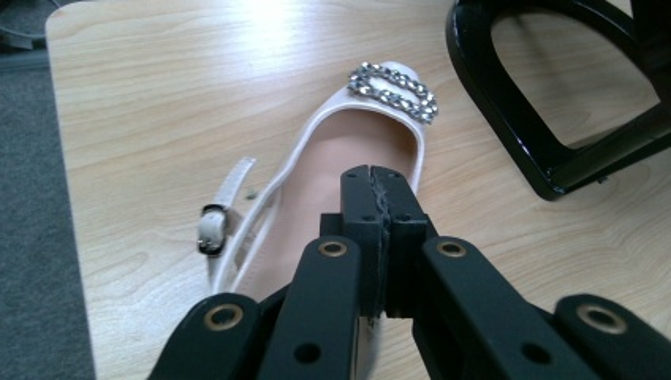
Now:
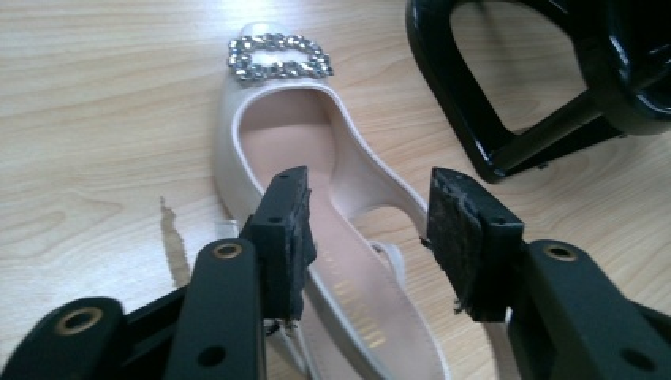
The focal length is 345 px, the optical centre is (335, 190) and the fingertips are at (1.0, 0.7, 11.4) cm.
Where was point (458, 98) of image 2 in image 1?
[508, 117]
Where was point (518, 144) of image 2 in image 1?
[579, 161]
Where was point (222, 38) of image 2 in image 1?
[275, 74]
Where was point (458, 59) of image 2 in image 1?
[504, 77]
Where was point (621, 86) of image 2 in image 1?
out of view
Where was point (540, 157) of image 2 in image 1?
[600, 171]
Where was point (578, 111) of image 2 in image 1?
[650, 125]
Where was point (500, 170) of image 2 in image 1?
[560, 187]
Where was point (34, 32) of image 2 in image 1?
[110, 83]
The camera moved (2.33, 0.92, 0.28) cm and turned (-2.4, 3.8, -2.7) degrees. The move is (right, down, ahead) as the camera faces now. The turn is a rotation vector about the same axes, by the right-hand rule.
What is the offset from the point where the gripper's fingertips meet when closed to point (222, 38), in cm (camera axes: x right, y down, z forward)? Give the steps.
Same point in image 1: (275, 74)
Lens distortion: small
Without the rotation = (275, 74) rotated by (2.4, -3.8, 2.7) degrees = (256, 53)
Disparity in x = 256 - 222 = 34 px
Pixels from centre = 256 - 335 = -79 px
Depth = (focal length * move right - pixels from centre * move ahead) / disparity = (345 * 2.33 - (-79) * 0.28) / 34 = (803.85 - (-22.12)) / 34 = 825.97 / 34 = 24.3 cm
Right of the camera: about -8.1 cm
Down from the camera: about -10.8 cm
From the fingertips = (right, down, depth) - fingertips = (-8.1, -10.8, 24.3) - (1.0, 0.7, 11.4) = (-9.1, -11.5, 12.9) cm
Between the fingers? no
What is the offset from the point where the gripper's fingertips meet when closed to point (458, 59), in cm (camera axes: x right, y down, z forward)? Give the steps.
Same point in image 1: (504, 77)
Lens distortion: small
Without the rotation = (504, 77) rotated by (2.4, -3.8, 2.7) degrees = (484, 72)
Disparity in x = 484 - 458 = 26 px
Pixels from centre = 484 - 335 = 149 px
Depth = (focal length * move right - pixels from centre * move ahead) / disparity = (345 * 2.33 - 149 * 0.28) / 26 = (803.85 - 41.72) / 26 = 762.13 / 26 = 29.3 cm
Right of the camera = (x - centre x) * depth / focal length = (458 - 335) * 29.3 / 345 = 10.4 cm
Down from the camera = (y - centre y) * depth / focal length = (59 - 190) * 29.3 / 345 = -11.1 cm
From the fingertips = (right, down, depth) - fingertips = (10.4, -11.1, 29.3) - (1.0, 0.7, 11.4) = (9.4, -11.8, 17.9) cm
Between the fingers? no
